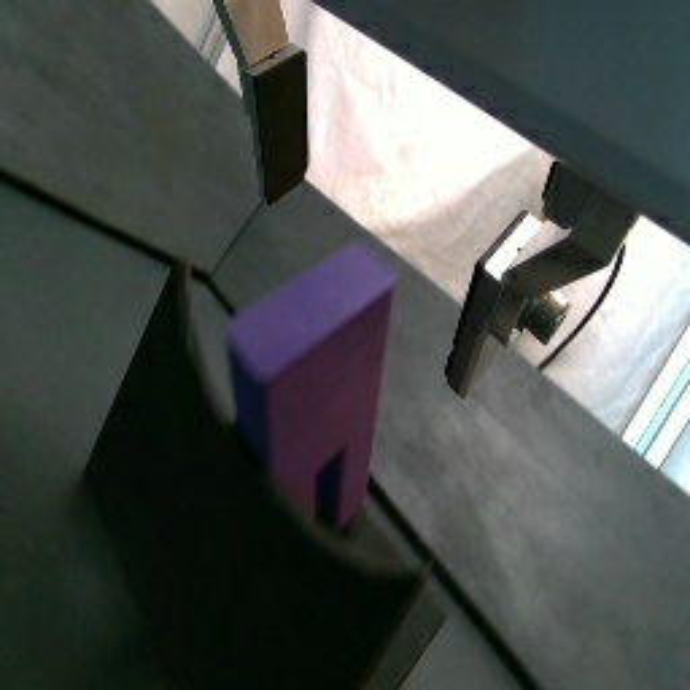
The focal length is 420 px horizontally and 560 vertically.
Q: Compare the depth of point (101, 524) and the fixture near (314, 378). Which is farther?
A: Point (101, 524) is more distant.
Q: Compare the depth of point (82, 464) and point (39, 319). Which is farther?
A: Point (39, 319) is more distant.
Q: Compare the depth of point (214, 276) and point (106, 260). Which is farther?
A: Point (214, 276) is more distant.
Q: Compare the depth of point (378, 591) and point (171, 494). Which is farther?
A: Point (171, 494) is more distant.
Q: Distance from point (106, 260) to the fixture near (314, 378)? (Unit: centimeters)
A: I'd say 29.3 cm.
